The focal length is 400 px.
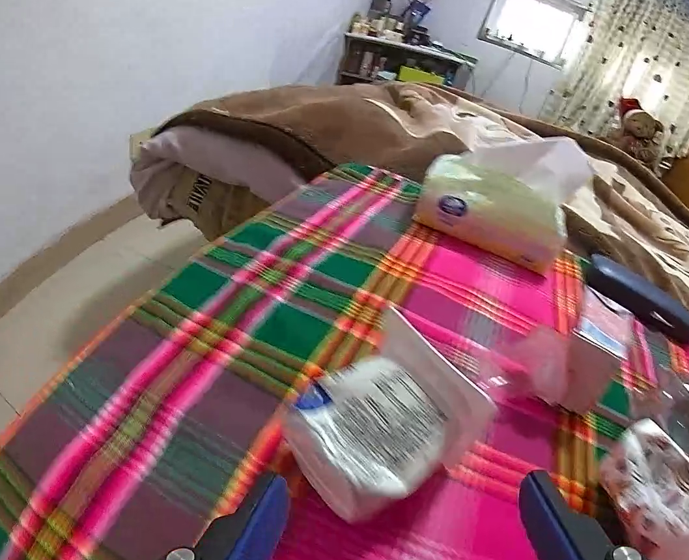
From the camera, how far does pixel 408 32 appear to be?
82.61 inches

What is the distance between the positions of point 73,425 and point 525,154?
37.3 centimetres

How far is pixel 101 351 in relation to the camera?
0.18m

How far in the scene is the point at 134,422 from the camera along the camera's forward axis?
155 mm

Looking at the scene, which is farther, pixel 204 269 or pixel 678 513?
pixel 204 269

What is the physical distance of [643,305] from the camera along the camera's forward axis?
31.4cm

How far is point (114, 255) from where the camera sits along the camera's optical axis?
1082 millimetres

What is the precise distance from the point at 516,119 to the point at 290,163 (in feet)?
3.94

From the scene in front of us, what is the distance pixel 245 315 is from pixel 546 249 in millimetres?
253

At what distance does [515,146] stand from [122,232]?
123.5 cm

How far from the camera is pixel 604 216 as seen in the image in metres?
0.77

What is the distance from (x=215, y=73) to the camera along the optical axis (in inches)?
52.99

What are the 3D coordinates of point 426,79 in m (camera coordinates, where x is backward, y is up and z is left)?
(-2.056, 1.166, -0.406)

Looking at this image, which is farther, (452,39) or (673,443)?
(452,39)

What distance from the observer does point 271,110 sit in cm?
58.6

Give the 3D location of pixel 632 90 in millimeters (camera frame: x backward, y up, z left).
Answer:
(-1837, 1327, -1673)

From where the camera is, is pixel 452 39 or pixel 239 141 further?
pixel 452 39

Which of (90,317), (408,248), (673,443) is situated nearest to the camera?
(673,443)

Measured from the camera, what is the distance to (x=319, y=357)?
20.6cm

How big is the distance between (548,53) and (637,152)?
0.84 m

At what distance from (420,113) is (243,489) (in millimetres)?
813

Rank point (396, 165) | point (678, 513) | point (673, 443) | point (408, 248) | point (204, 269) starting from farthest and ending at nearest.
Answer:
point (396, 165), point (408, 248), point (204, 269), point (673, 443), point (678, 513)

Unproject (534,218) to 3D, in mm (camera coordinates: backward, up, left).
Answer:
(-320, 60, -161)
